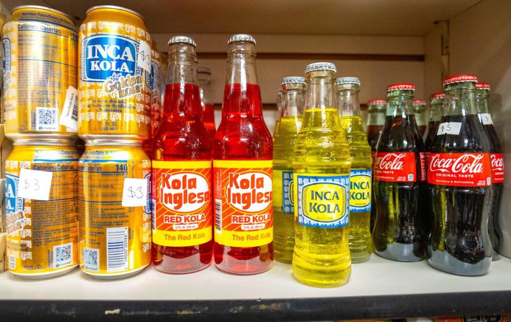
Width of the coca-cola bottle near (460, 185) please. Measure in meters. 0.059 m
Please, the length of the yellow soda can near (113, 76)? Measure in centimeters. 12.0 cm
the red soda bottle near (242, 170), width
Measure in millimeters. 54 mm
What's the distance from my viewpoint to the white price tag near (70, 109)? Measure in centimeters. 31.8 cm
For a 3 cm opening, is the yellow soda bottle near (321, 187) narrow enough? no
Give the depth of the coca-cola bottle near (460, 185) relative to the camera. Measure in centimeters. 31.9 cm
